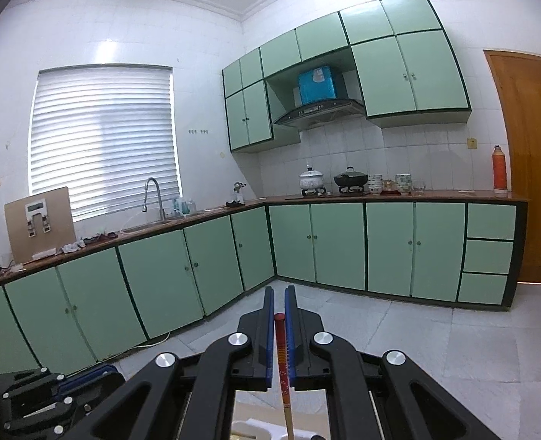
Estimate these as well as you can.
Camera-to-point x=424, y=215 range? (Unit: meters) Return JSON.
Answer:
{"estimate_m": 1.29}
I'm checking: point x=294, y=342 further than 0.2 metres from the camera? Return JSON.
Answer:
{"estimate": false}
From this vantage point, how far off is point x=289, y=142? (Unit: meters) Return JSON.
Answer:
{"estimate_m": 2.44}
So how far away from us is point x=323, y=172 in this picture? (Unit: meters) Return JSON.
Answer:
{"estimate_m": 2.36}
